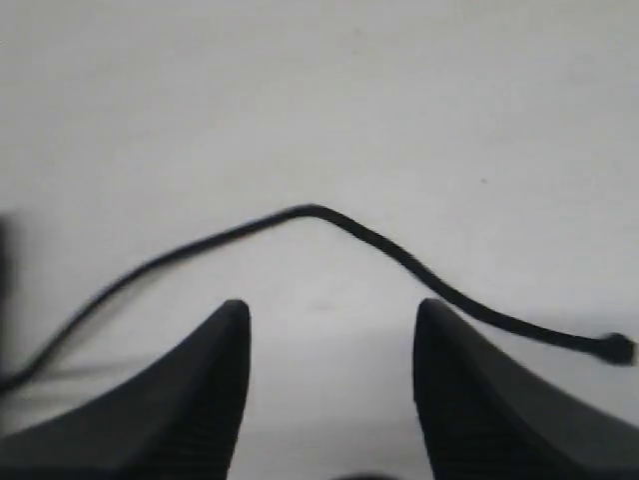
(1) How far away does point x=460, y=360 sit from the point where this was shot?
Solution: 8.7 centimetres, roughly.
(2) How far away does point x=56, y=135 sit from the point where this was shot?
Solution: 34.1 centimetres, roughly.
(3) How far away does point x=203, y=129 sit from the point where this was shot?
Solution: 31.1 centimetres, roughly.
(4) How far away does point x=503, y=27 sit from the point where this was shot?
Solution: 27.7 centimetres, roughly.
